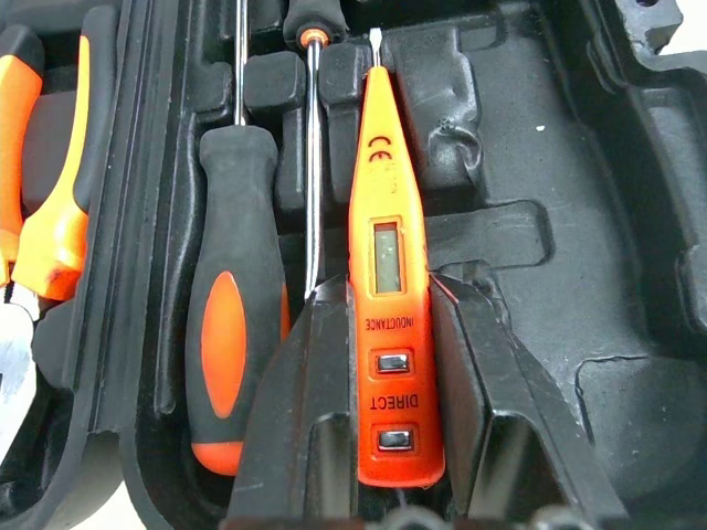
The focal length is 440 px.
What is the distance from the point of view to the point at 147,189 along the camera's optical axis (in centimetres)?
11.5

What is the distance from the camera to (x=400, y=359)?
0.278ft

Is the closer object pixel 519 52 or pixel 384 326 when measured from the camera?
pixel 384 326

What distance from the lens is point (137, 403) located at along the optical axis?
97 mm

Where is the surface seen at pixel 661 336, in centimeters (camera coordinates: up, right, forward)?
(-1.6, 7.2, 10.1)

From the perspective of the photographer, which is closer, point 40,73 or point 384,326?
point 384,326

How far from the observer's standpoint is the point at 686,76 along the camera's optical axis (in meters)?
0.100

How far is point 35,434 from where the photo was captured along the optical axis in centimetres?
10.9

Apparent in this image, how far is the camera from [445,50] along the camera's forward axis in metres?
0.120

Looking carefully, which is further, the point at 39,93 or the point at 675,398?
the point at 39,93

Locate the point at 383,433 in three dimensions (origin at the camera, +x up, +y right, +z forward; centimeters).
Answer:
(-3.1, 0.6, 8.2)

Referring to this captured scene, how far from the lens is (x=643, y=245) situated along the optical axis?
4.22 inches

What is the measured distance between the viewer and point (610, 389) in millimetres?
103

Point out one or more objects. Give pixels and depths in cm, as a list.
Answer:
- orange-handled pliers [53, 234]: 11.7 cm
- slim orange tester screwdriver [388, 266]: 9.1 cm

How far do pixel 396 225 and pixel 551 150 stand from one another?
0.062 meters

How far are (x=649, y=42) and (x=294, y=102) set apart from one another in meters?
0.092

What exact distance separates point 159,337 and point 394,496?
6.5cm

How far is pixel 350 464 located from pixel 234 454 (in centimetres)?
4.3
